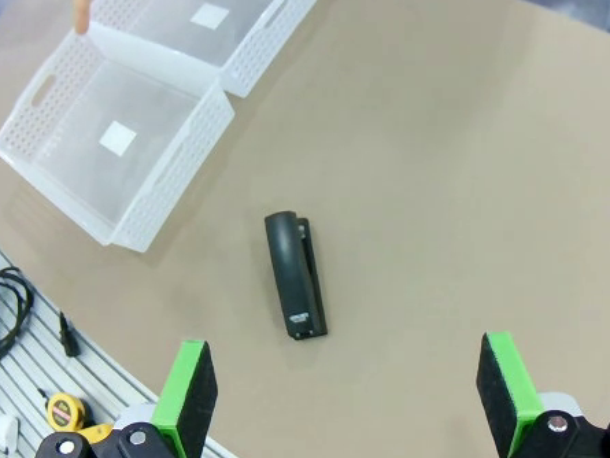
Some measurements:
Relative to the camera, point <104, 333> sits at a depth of fifty-three centimetres.
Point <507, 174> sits forty-six centimetres from the camera.
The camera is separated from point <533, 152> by forty-six centimetres.
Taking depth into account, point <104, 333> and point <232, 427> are nineteen centimetres apart.
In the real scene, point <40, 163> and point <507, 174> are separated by sixty-one centimetres, point to point.
